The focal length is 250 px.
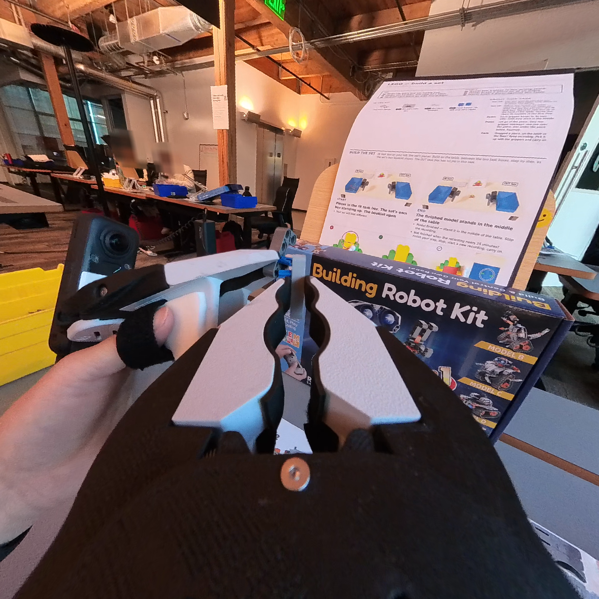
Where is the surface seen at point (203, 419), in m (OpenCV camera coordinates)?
(-0.025, 0.031, 0.064)

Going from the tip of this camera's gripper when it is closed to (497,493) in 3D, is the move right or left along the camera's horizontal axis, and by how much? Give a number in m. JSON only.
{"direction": "right", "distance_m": 0.042}

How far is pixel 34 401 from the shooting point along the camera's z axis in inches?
5.12

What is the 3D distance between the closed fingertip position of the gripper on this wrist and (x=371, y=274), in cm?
16.6

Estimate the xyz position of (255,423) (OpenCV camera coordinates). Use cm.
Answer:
(-1.2, 3.5, 7.0)

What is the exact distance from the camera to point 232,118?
3.15 meters

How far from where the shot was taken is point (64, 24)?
4.10 meters

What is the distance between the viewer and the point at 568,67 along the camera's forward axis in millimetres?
2730

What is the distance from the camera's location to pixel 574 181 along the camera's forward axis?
2.72m

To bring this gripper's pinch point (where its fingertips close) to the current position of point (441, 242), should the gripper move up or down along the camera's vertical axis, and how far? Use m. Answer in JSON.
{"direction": "up", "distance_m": 0.071}

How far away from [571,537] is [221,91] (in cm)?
403.5

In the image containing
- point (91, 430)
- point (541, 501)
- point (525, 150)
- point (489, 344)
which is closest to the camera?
point (91, 430)

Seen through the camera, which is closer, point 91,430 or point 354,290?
point 91,430

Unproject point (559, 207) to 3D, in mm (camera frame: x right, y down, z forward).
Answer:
(2915, -1033, 2817)

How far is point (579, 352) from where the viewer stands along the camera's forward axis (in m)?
1.90

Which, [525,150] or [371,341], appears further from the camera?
[525,150]

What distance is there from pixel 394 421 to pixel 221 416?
0.04 metres

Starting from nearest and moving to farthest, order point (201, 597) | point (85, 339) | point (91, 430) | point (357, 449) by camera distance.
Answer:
1. point (201, 597)
2. point (357, 449)
3. point (91, 430)
4. point (85, 339)

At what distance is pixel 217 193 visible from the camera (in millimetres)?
2345

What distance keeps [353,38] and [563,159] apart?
3.10 m

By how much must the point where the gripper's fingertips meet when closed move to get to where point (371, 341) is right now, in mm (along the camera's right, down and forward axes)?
(27, 28, -64)

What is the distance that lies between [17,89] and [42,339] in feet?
25.20

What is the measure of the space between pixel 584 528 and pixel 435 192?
42.8 centimetres

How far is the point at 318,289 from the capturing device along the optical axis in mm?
118

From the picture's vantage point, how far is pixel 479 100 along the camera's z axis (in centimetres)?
37.2

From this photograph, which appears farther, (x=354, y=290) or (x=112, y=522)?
(x=354, y=290)

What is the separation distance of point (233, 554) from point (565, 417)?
0.59 m
